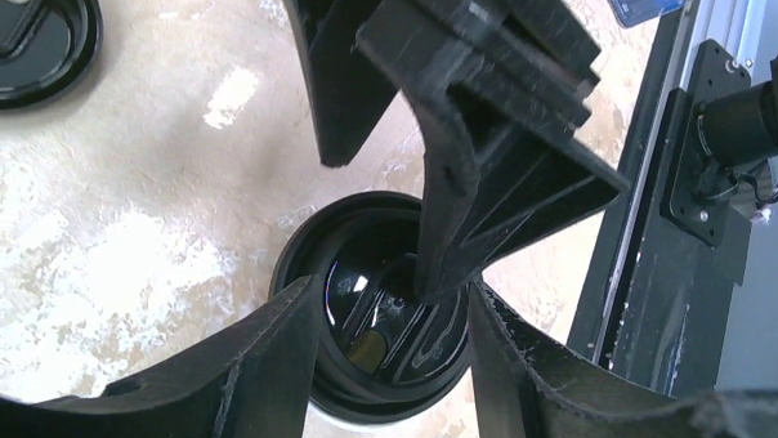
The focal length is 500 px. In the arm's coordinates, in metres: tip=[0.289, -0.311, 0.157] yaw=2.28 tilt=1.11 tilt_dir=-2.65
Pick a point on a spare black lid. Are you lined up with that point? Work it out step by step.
Spare black lid: pixel (32, 13)
Going straight down, the gripper lands at: (358, 297)
Offset right in the picture ≈ -0.135 m
Offset up in the picture ≈ 0.133 m
Picture right, in the arm's axes = (cos(yaw), sin(yaw)) = (cos(2.28), sin(2.28)) = (-0.651, 0.759)
Picture up, in the arm's axes = (-sin(yaw), cos(yaw)) = (-0.759, -0.651)
Move = offset right × picture right + offset up × picture up = -0.135 × (-0.651, 0.759) + 0.133 × (-0.759, -0.651) = (-0.013, -0.189) m
New position = tip + move = (0.289, -0.311) + (-0.013, -0.189) = (0.276, -0.500) m
Length of the move = √((-0.013)² + (-0.189)²) = 0.189 m
Lined up (within 0.02 m)? 0.189 ≥ 0.02, so no
